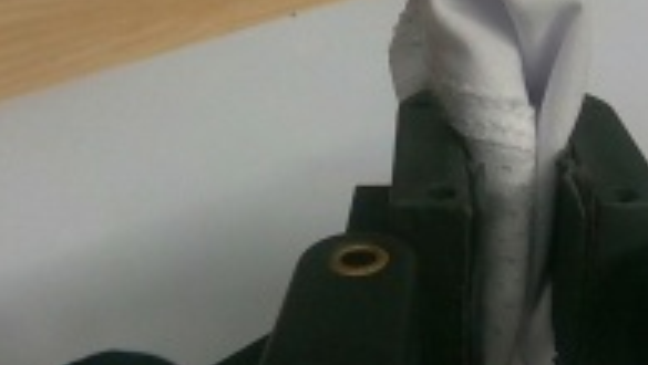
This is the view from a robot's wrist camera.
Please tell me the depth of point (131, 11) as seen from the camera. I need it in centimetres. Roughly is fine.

38 cm, roughly.

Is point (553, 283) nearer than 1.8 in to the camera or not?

nope

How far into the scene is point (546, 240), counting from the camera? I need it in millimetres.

About 90 mm.

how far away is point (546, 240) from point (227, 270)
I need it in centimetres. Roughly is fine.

I get 21 cm.

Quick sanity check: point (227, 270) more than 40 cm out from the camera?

nope

